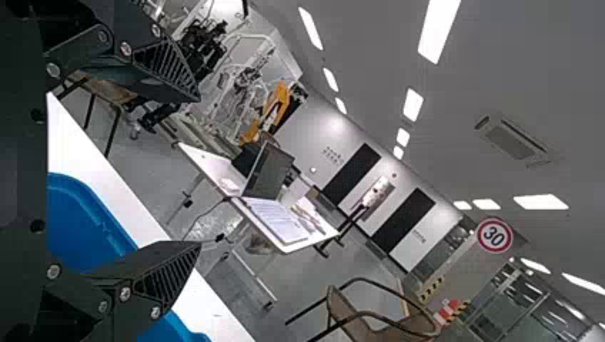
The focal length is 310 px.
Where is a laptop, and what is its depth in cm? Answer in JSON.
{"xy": [274, 161], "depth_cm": 126.2}
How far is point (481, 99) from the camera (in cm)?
352.9
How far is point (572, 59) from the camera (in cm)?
222.9
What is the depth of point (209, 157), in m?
1.331
